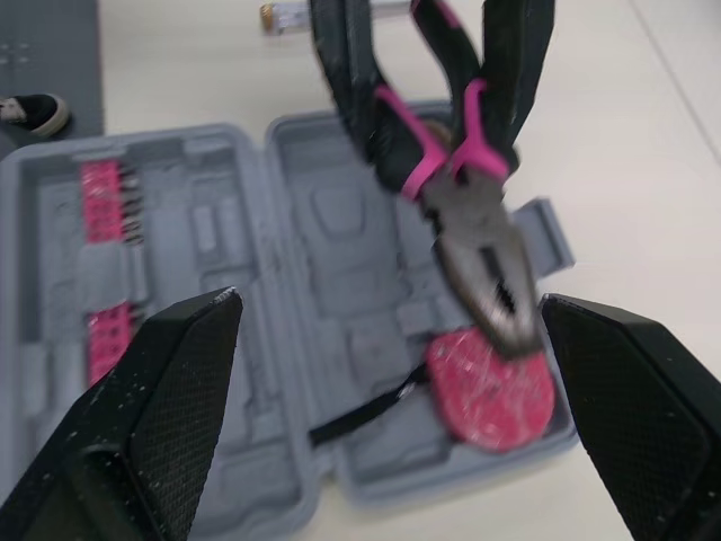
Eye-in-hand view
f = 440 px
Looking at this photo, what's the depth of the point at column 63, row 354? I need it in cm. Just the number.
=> 18.7
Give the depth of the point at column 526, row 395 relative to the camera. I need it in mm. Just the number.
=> 198
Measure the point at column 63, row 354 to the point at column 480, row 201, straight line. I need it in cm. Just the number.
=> 18.2
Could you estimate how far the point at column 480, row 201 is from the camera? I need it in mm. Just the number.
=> 130
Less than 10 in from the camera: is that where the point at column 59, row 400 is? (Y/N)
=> Y
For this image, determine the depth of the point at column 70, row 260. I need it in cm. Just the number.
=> 20.8
